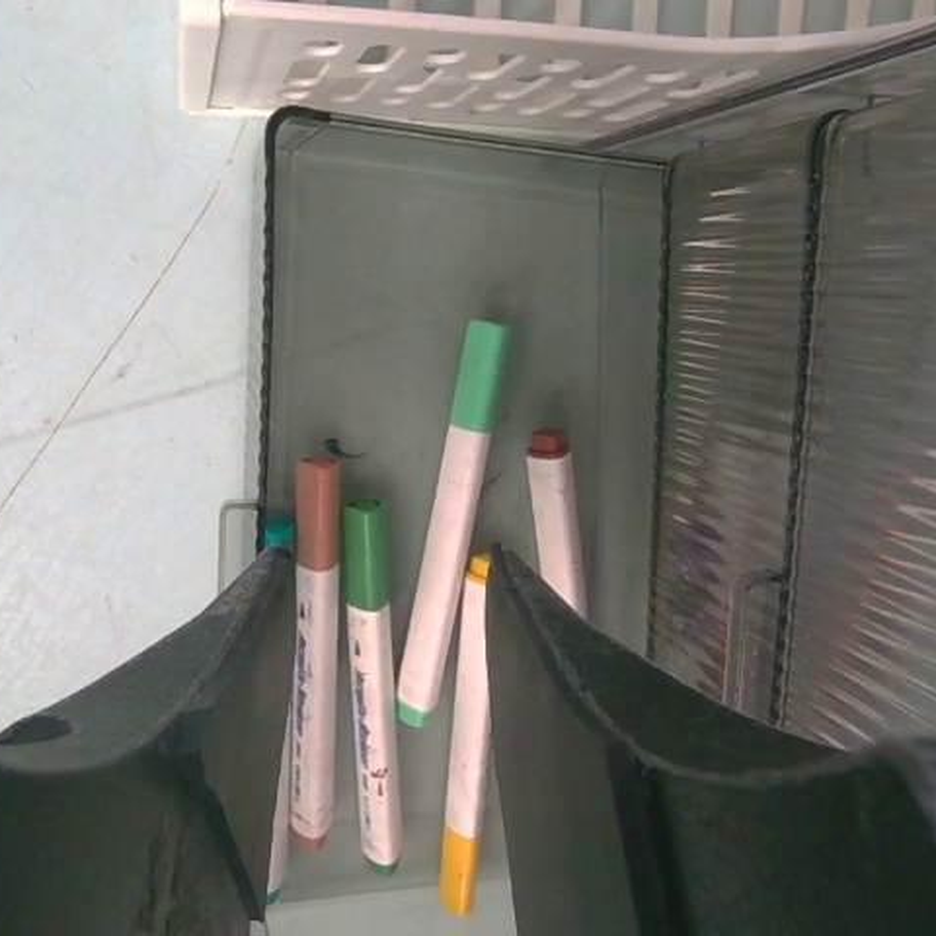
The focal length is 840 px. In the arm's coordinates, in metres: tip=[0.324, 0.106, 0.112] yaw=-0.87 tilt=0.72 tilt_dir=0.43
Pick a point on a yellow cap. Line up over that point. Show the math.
Yellow cap: at (457, 872)
Going straight down, the gripper lands at: (319, 468)
Error right in the image ≈ 0.044 m
Error up in the image ≈ -0.140 m
Image right, in the arm's axes = (cos(yaw), sin(yaw)) = (cos(-0.87), sin(-0.87)) = (0.645, -0.764)
Image up, in the arm's axes = (-sin(yaw), cos(yaw)) = (0.764, 0.645)
Move = error right * image right + error up * image up = 0.044 * (0.645, -0.764) + (-0.140) * (0.764, 0.645) = (-0.079, -0.124) m
New position = tip + move = (0.324, 0.106) + (-0.079, -0.124) = (0.245, -0.018) m
Length of the move = sqrt((-0.079)^2 + (-0.124)^2) = 0.147 m
Lined up before moving (within 0.02 m)? 0.147 >= 0.02, so no
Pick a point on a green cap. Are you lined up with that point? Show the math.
Green cap: at (486, 336)
Going straight down, the gripper lands at: (319, 468)
Error right in the image ≈ 0.047 m
Error up in the image ≈ 0.035 m
Image right, in the arm's axes = (cos(yaw), sin(yaw)) = (cos(-0.87), sin(-0.87)) = (0.645, -0.764)
Image up, in the arm's axes = (-sin(yaw), cos(yaw)) = (0.764, 0.645)
Move = error right * image right + error up * image up = 0.047 * (0.645, -0.764) + 0.035 * (0.764, 0.645) = (0.057, -0.013) m
New position = tip + move = (0.324, 0.106) + (0.057, -0.013) = (0.381, 0.093) m
Length of the move = sqrt(0.057^2 + (-0.013)^2) = 0.058 m
Lined up (within 0.02 m)? 0.058 >= 0.02, so no
